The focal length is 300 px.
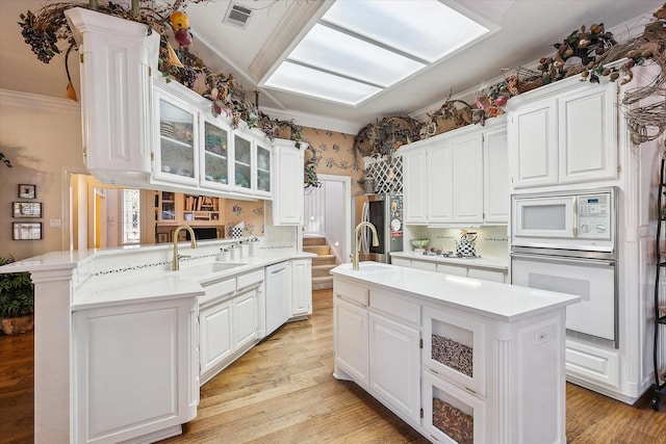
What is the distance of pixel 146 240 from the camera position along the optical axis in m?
4.11

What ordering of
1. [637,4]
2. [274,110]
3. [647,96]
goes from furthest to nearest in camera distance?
[274,110] → [637,4] → [647,96]

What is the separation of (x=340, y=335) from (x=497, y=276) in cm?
181

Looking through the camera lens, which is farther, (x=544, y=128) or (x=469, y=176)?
(x=469, y=176)

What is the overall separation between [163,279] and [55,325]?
0.73 meters

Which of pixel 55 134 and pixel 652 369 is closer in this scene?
pixel 652 369

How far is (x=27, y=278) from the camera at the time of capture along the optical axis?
3689 millimetres

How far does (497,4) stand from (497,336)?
2436mm

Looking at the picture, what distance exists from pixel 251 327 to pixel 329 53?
8.90ft

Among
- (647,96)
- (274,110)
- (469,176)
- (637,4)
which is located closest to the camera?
(647,96)

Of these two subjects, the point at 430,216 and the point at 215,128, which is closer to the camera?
the point at 215,128

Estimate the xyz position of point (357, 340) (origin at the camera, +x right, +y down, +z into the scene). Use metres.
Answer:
(0.18, 0.86, 2.20)

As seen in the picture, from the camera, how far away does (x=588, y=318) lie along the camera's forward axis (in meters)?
2.31

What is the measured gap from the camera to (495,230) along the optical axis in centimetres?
368

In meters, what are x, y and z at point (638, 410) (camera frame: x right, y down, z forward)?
(2.08, 1.28, 2.06)

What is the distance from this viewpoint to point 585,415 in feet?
6.62

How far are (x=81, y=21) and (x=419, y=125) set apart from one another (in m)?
4.10

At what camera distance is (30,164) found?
13.4ft

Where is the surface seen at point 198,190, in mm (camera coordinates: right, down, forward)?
(-1234, -286, 2771)

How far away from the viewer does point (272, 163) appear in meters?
4.09

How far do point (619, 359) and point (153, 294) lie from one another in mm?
3168

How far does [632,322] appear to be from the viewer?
7.00 ft

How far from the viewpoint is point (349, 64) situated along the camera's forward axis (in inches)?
118
